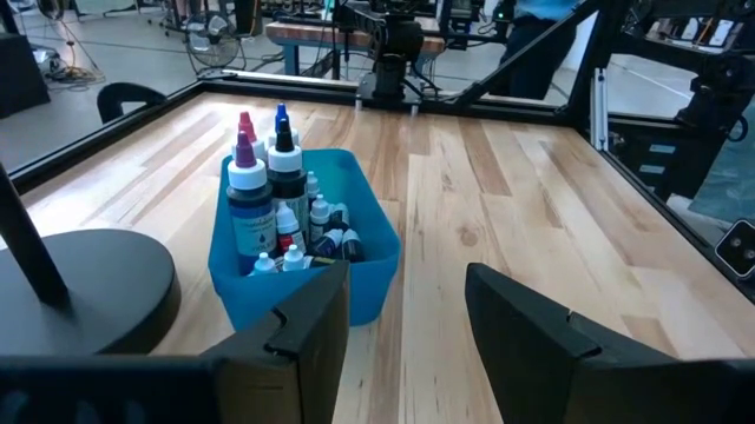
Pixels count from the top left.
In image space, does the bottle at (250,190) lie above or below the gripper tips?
above

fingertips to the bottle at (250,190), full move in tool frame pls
left: 10cm, then down: 2cm, then forward: 17cm

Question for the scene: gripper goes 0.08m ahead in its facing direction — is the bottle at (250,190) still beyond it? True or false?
true

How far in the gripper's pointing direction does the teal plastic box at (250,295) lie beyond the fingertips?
11cm

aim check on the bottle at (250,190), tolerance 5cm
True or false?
false

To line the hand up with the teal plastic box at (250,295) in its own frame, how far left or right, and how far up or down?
left: 9cm, then down: 7cm

